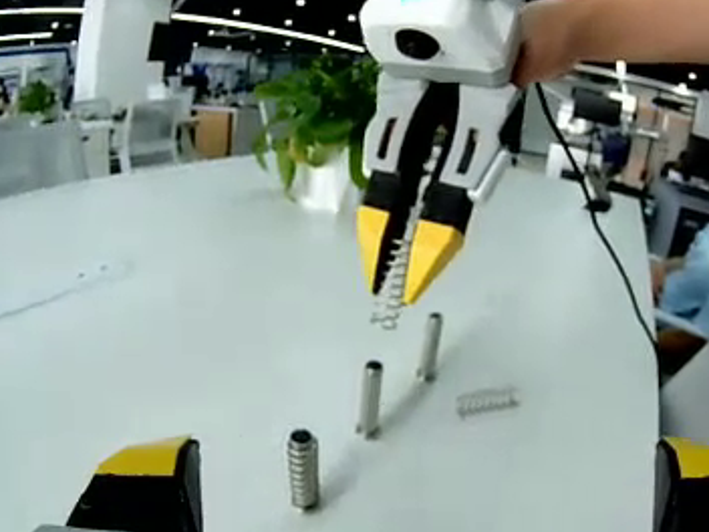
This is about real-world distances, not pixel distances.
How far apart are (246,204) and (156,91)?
288.4 centimetres

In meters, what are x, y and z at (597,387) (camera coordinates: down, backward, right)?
(0.113, -0.330, 0.217)

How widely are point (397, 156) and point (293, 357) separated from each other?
0.20 meters

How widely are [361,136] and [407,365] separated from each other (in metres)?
0.43

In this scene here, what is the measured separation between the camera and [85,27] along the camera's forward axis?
4.34 m

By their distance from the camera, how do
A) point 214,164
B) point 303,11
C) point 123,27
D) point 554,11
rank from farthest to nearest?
point 303,11, point 123,27, point 214,164, point 554,11

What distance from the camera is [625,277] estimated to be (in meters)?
0.58

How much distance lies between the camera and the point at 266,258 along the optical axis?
551 millimetres

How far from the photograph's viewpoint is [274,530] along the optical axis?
19.8 cm

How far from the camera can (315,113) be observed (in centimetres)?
67.5

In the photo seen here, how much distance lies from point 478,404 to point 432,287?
21.9 cm

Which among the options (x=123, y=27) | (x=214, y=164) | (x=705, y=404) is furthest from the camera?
(x=123, y=27)

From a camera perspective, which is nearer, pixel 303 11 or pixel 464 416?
pixel 464 416

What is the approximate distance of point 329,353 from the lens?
36.5cm

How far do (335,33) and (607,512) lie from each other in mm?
6569

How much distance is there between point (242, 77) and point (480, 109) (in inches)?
257.15

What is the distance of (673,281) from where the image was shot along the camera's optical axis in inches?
36.15

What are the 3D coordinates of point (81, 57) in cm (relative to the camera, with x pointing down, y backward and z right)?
(-280.3, -449.0, -390.9)

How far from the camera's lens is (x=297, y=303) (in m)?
0.45

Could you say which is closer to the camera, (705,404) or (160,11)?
(705,404)

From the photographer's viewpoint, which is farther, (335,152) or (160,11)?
(160,11)

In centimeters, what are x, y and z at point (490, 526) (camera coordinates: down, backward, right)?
(15.2, -20.3, 7.3)

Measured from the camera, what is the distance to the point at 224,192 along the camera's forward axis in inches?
34.05
